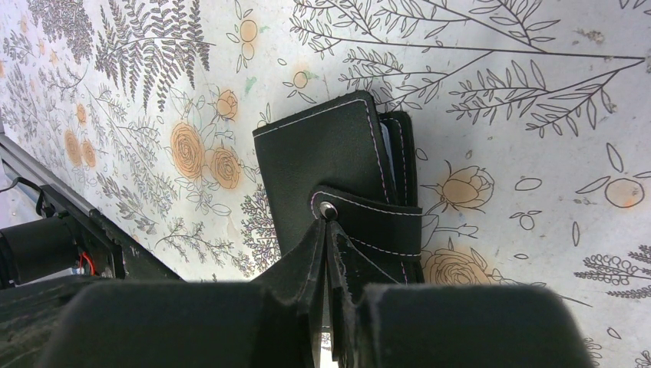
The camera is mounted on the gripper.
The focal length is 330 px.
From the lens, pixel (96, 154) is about 32 cm away.
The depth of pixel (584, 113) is 10 cm.
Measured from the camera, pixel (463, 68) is 12 cm away.
